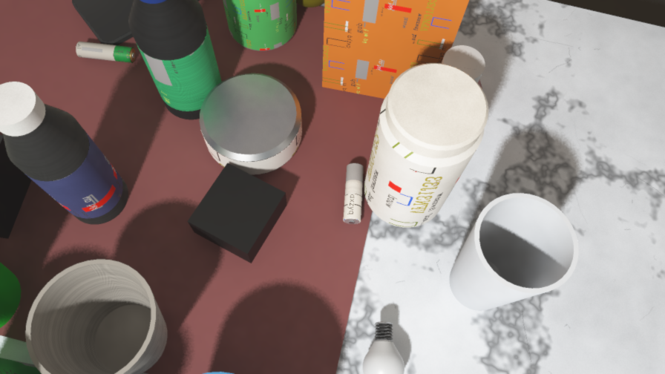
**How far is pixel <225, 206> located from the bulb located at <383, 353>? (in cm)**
I'd say 16.3 centimetres.

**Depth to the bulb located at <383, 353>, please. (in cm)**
Around 39.4 centimetres.

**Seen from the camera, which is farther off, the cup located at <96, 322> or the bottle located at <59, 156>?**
The cup, by depth.

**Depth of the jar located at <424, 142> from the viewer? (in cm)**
Roughly 32.9 centimetres.

